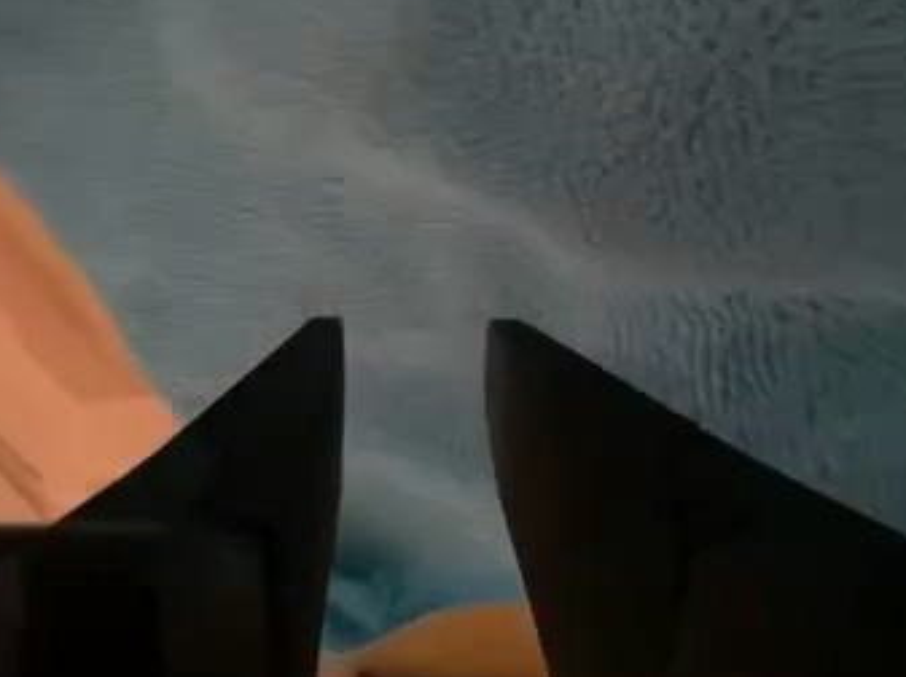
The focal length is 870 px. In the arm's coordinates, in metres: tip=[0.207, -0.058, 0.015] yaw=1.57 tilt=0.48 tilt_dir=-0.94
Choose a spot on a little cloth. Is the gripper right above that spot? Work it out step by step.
Little cloth: at (409, 275)
Spot straight below the gripper: (490, 245)
Gap right in the image ≈ -0.013 m
Gap up in the image ≈ -0.010 m
Image right, in the arm's axes = (cos(yaw), sin(yaw)) = (cos(1.57), sin(1.57)) = (0.001, 1.000)
Image up, in the arm's axes = (-sin(yaw), cos(yaw)) = (-1.000, 0.001)
Move = gap right × image right + gap up × image up = -0.013 × (0.001, 1.000) + (-0.010) × (-1.000, 0.001) = (0.010, -0.013) m
Goal = tip + move = (0.207, -0.058) + (0.010, -0.013) = (0.217, -0.071) m
Length of the move = √(0.010² + (-0.013)²) = 0.016 m
Lined up (within 0.02 m)? 0.016 < 0.02, so yes
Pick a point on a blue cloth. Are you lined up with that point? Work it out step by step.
Blue cloth: at (409, 358)
Spot straight below the gripper: (490, 245)
Gap right in the image ≈ -0.012 m
Gap up in the image ≈ -0.030 m
Image right, in the arm's axes = (cos(yaw), sin(yaw)) = (cos(1.57), sin(1.57)) = (0.001, 1.000)
Image up, in the arm's axes = (-sin(yaw), cos(yaw)) = (-1.000, 0.001)
Move = gap right × image right + gap up × image up = -0.012 × (0.001, 1.000) + (-0.030) × (-1.000, 0.001) = (0.030, -0.012) m
Goal = tip + move = (0.207, -0.058) + (0.030, -0.012) = (0.237, -0.070) m
Length of the move = √(0.030² + (-0.012)²) = 0.032 m
Lined up (within 0.02 m)? 0.032 ≥ 0.02, so no
